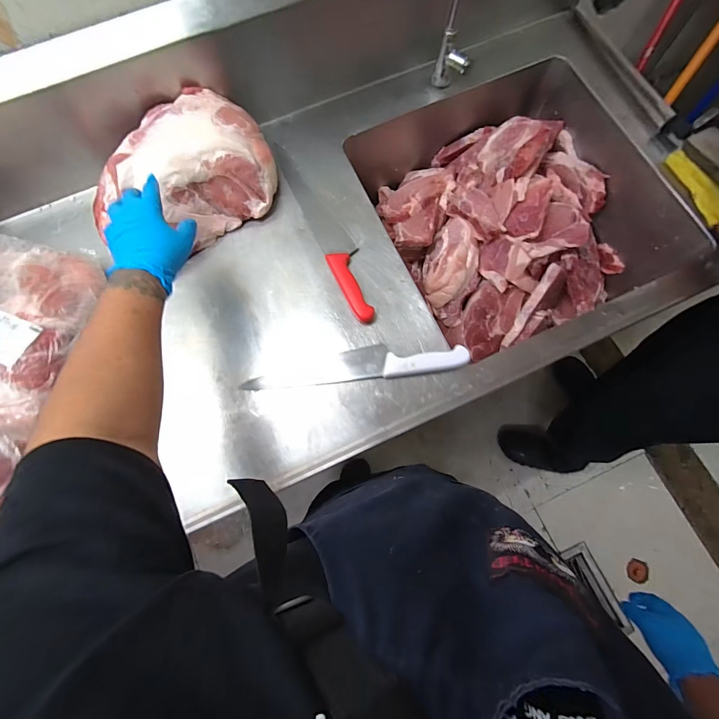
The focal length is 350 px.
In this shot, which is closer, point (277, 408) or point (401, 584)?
point (401, 584)

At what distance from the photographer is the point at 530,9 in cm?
80.5

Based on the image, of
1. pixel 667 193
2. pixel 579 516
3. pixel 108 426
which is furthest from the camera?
pixel 579 516

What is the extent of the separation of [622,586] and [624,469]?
0.404 metres

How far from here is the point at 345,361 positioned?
23.17 inches

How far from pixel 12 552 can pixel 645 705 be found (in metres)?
1.021

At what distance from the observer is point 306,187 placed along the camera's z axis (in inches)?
26.73

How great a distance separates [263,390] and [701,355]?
1.034 m

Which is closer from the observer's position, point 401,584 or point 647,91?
point 401,584

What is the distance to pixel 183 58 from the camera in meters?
0.583

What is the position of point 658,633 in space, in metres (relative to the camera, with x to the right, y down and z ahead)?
(0.441, 0.403, 0.516)

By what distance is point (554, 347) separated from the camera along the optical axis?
0.584m

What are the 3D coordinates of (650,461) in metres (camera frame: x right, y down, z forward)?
(1.122, 0.392, 1.353)

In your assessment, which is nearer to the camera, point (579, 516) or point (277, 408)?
point (277, 408)

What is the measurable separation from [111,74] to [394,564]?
0.817 metres

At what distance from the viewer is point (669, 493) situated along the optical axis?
132.8 cm

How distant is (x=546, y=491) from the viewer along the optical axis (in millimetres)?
1335

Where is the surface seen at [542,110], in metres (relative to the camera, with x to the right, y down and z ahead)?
(0.435, -0.593, 0.834)

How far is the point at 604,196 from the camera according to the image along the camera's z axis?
767 mm

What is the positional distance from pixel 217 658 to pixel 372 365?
1.462 feet

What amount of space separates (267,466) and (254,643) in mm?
392

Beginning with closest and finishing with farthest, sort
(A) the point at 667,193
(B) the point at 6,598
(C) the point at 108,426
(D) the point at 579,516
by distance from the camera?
(B) the point at 6,598 < (C) the point at 108,426 < (A) the point at 667,193 < (D) the point at 579,516

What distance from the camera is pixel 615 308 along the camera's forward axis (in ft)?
1.940
